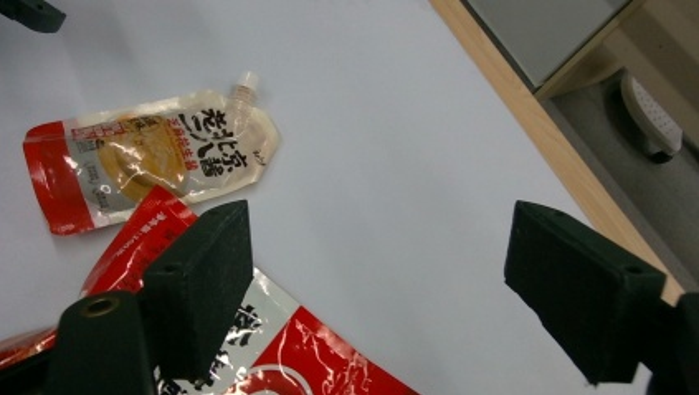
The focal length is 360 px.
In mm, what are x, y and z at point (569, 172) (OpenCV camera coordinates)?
(260, -29, 423)

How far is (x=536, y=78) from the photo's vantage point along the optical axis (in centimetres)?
139.4

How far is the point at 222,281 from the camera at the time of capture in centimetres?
7.9

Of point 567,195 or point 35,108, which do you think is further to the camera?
point 567,195

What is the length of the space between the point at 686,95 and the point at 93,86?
1.45 m

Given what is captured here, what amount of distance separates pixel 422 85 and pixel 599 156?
4.561ft

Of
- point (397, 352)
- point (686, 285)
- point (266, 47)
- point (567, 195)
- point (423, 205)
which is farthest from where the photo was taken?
point (686, 285)

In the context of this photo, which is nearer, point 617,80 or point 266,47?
point 266,47

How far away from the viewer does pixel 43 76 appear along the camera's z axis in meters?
0.27

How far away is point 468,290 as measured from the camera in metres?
0.29

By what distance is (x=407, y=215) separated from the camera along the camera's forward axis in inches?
12.05

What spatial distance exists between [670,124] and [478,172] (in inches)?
64.79

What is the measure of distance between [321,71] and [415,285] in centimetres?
21.9

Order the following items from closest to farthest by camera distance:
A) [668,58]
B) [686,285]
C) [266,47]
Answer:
1. [266,47]
2. [668,58]
3. [686,285]

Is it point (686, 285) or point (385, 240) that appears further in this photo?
point (686, 285)

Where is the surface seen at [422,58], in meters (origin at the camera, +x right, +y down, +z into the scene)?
(0.082, -0.157, 0.406)

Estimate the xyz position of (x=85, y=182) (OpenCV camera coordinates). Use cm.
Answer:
(-16.5, -0.9, 22.2)

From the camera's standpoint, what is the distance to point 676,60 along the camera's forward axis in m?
1.05

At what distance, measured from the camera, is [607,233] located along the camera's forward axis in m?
0.40

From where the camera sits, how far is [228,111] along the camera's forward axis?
0.29 m

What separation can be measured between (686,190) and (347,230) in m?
1.85

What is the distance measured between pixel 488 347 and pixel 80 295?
0.28 metres

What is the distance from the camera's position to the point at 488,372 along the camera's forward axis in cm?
26.6
